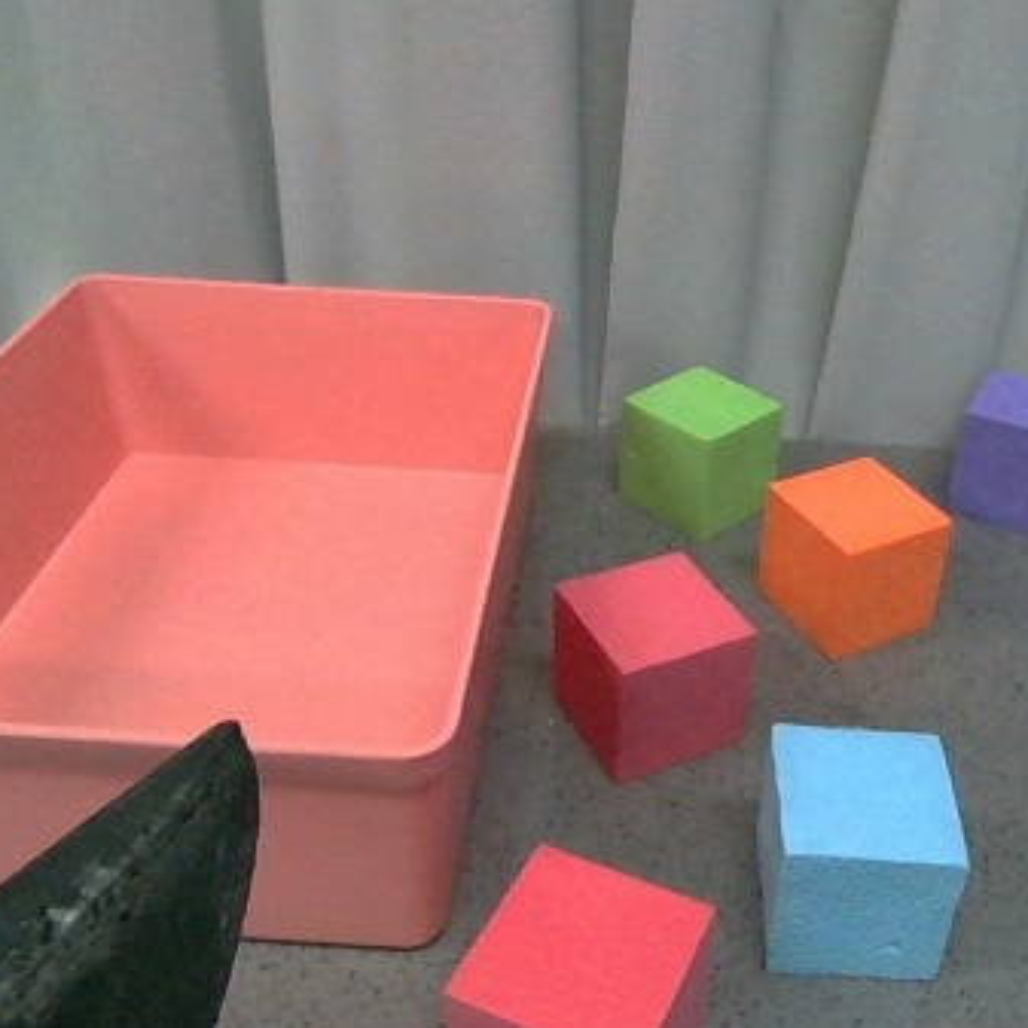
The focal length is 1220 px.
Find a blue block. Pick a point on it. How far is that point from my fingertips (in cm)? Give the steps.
Where the fingertips would meet: at (751, 805), depth ≈ 10.2 cm
Blue block: at (861, 834), depth ≈ 38.8 cm
Ahead = object depth - fingertip depth = 38.8 - 10.2 = 28.6 cm
Right of the fingertips ≈ 6.0 cm
Down from the fingertips ≈ 7.0 cm
Total distance = sqrt(ahead^2 + right^2 + down^2) = sqrt(28.6^2 + 6.0^2 + 7.0^2) = 30.0 cm
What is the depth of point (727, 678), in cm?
47.8
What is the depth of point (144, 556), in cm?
59.2
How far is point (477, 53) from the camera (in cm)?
62.3
